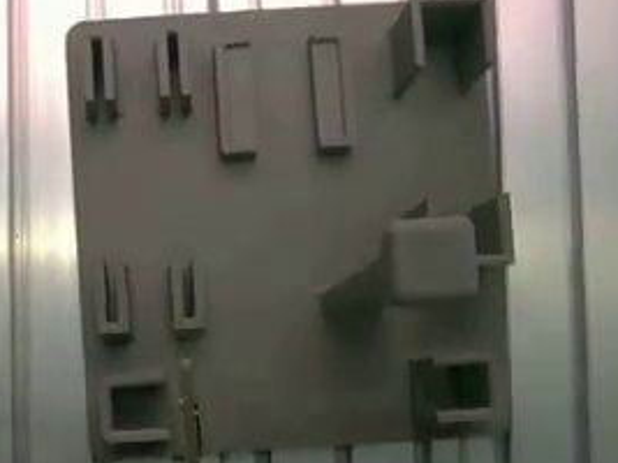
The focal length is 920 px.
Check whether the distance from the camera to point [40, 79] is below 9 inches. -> Nope.
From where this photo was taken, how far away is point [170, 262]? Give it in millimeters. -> Point [170, 262] is at a depth of 445 millimeters.
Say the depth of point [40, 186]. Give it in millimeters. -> The z-distance from the camera to point [40, 186] is 453 millimeters.
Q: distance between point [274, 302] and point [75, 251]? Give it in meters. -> In the real scene, point [274, 302] and point [75, 251] are separated by 0.102 meters, point to point.
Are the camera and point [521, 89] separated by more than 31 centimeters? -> Yep.
